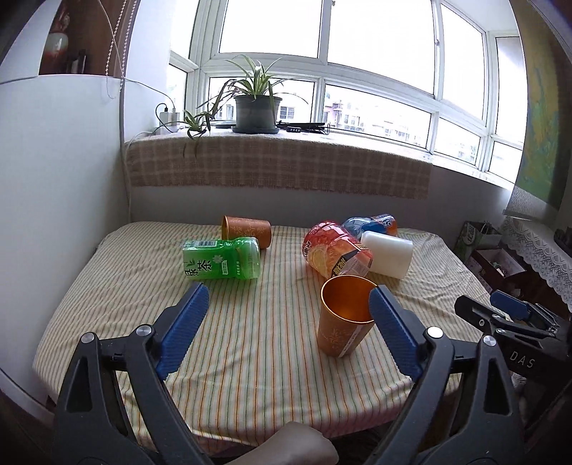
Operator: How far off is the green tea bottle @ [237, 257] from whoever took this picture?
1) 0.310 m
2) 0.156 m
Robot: 1)
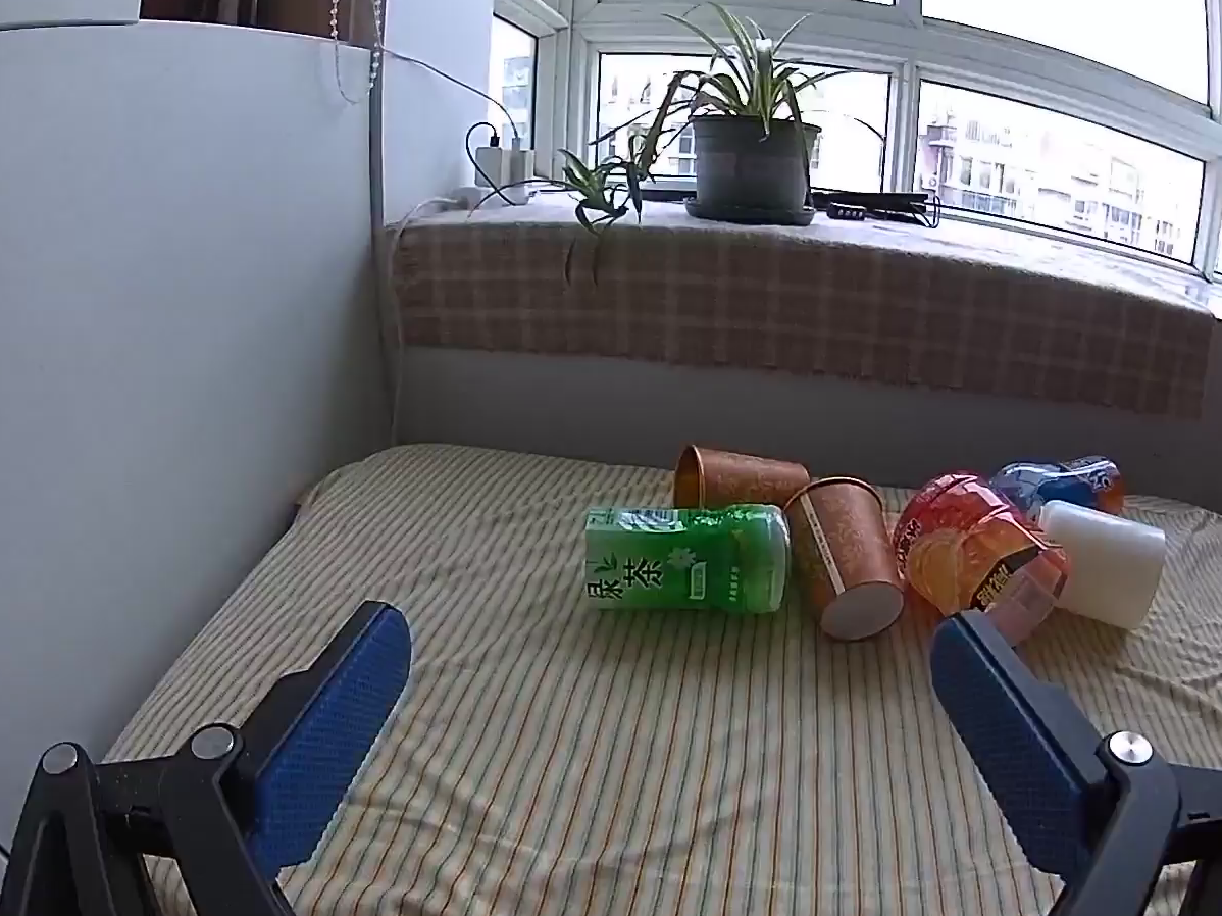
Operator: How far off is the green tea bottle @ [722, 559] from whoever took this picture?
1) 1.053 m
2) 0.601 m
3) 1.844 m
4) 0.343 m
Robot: 4)
